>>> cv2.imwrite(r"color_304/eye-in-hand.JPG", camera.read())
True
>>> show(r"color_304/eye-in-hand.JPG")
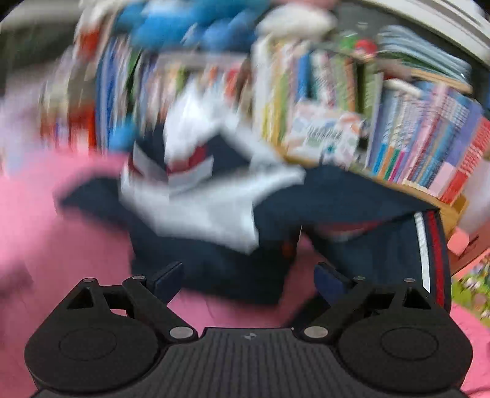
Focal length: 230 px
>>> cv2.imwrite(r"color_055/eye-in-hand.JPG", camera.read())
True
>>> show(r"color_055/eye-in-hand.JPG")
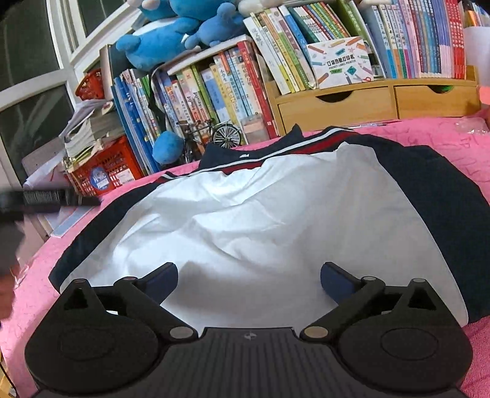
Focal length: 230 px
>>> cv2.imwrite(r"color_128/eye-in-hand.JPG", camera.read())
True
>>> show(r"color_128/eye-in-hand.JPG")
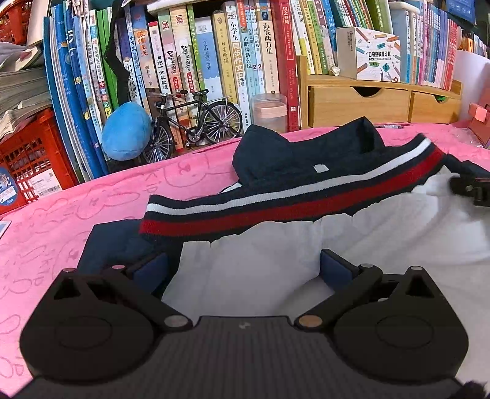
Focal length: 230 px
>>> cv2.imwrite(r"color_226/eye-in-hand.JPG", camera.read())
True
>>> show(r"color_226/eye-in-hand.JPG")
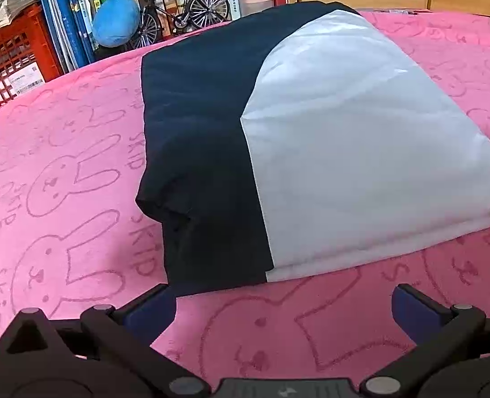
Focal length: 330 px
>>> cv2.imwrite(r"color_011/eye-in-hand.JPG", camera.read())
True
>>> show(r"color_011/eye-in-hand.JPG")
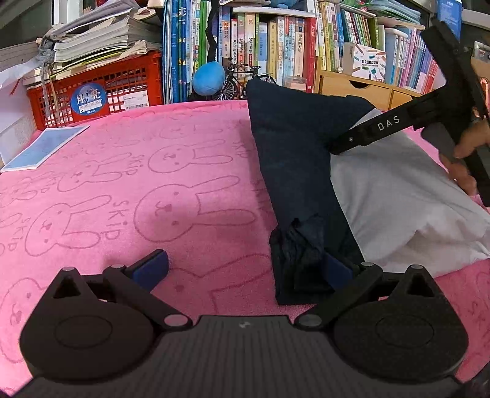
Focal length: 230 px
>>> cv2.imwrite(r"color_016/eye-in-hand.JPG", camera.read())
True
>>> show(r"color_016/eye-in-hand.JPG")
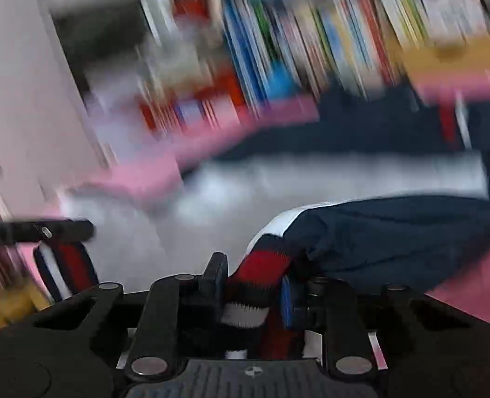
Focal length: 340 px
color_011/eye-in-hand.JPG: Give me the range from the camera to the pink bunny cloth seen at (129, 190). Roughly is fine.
0.22 m.
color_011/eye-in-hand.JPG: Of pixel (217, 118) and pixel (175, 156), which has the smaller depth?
Pixel (175, 156).
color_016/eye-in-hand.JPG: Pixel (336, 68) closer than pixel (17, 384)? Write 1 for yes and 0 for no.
0
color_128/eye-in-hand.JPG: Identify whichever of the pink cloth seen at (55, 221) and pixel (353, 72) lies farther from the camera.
Pixel (353, 72).
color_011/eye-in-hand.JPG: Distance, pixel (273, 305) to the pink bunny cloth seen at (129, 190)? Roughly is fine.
0.18 m.
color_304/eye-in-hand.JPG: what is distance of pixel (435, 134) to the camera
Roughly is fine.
0.30 m.
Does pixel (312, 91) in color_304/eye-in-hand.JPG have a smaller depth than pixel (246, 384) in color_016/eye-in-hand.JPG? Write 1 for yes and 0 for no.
0
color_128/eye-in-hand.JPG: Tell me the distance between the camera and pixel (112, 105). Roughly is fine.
0.26 m.
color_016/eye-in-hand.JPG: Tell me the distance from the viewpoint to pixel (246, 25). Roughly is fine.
0.75 m.
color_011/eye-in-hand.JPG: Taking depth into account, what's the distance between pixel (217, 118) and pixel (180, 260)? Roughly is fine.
0.30 m.
